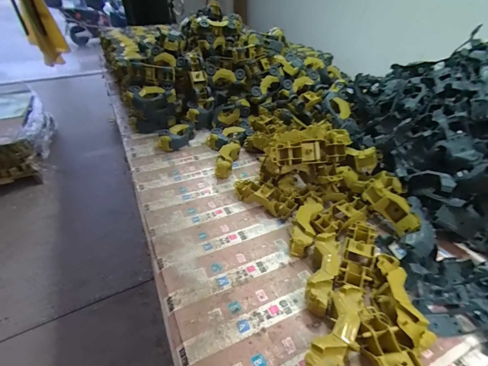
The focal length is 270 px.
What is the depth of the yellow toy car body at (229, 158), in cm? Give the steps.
Endpoints: (233, 141), (220, 179)
Real size: about 12.8 cm
Apparent size = sqrt((233 - 220)^2 + (179 - 141)^2) = 40 px
Distance = focal length * real size / apparent size = 270 * 12.8 / 40 = 86.4 cm
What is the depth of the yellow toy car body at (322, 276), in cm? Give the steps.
Endpoints: (331, 233), (315, 315)
Real size: about 15.9 cm
Apparent size = sqrt((331 - 315)^2 + (315 - 233)^2) = 84 px
Distance = focal length * real size / apparent size = 270 * 15.9 / 84 = 51.1 cm
